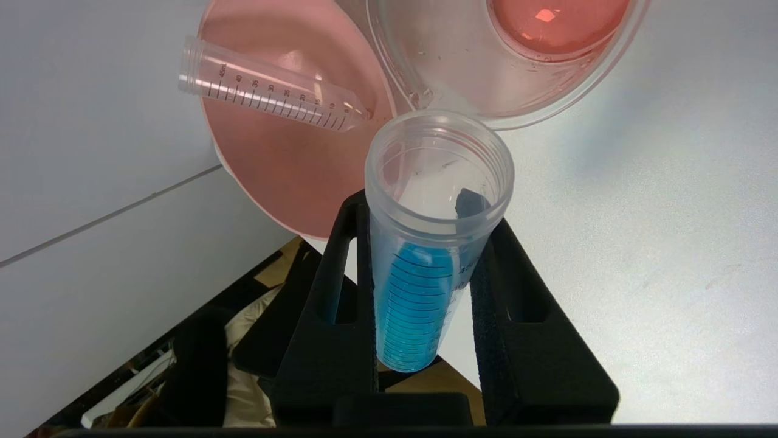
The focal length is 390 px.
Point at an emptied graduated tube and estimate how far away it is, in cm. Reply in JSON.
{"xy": [222, 75], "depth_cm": 21.6}
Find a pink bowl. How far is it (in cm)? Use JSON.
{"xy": [293, 162], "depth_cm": 28.8}
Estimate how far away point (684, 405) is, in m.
0.253
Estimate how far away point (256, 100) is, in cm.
22.8
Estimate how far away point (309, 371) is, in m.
0.070
